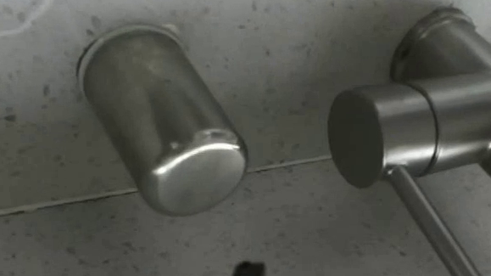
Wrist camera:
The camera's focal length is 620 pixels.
| length estimate for the short steel cylinder at (164,119) | 77 mm |
